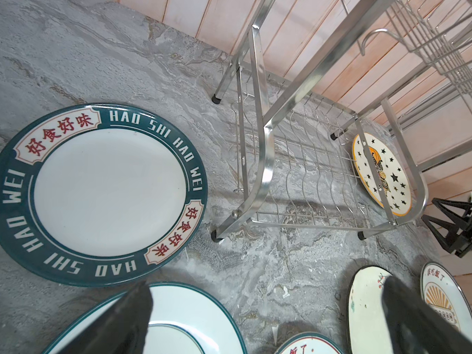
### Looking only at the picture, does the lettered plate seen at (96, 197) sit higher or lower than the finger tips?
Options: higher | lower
higher

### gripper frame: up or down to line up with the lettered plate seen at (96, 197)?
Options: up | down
down

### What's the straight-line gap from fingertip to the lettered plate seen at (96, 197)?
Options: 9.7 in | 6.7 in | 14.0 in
9.7 in

